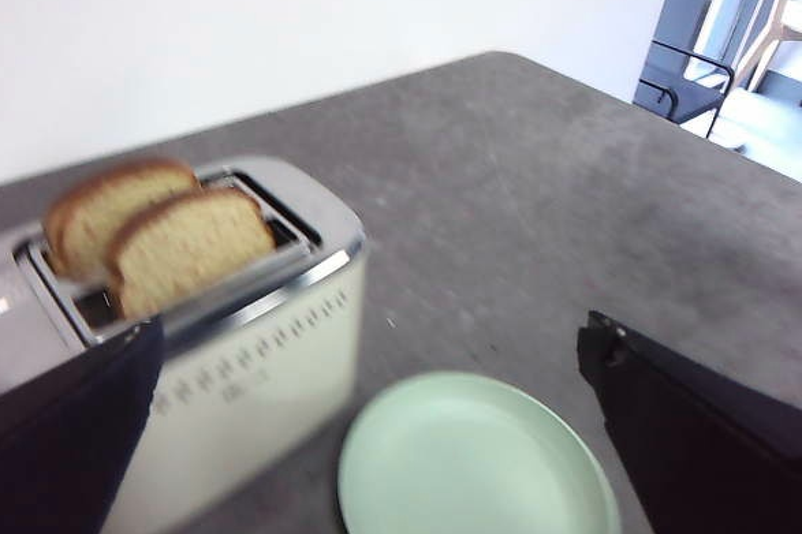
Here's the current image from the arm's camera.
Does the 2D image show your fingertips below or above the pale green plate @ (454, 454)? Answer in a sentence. The fingertips appear above the pale green plate @ (454, 454) in the 2D image.
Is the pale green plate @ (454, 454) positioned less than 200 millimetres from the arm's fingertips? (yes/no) No.
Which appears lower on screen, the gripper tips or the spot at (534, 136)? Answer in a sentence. In the shot, the gripper tips appear lower than the spot at (534, 136).
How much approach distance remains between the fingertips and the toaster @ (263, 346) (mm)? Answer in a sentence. In the gripper's forward direction, the gap from the tips to the toaster @ (263, 346) measures 221 millimetres.
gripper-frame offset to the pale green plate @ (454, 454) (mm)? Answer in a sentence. Using the gripper's own axes, the move from the fingertips to the pale green plate @ (454, 454) is 64 millimetres right, 286 millimetres down and 283 millimetres forward.
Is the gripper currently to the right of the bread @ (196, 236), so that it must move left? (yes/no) Yes.
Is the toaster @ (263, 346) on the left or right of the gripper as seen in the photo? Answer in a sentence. To reach the toaster @ (263, 346), the hand has to go left.
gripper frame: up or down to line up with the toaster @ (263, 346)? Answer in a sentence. For pointing at the toaster @ (263, 346), the required vertical shift in the gripper frame is down.
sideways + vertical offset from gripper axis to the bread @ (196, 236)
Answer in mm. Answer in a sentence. In the gripper frame, pointing the fingers straight at the bread @ (196, 236) calls for a shift of 108 millimetres left and 75 millimetres down.
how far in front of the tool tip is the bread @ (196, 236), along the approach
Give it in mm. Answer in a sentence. In the gripper's forward direction, the gap from the tips to the bread @ (196, 236) measures 231 millimetres.
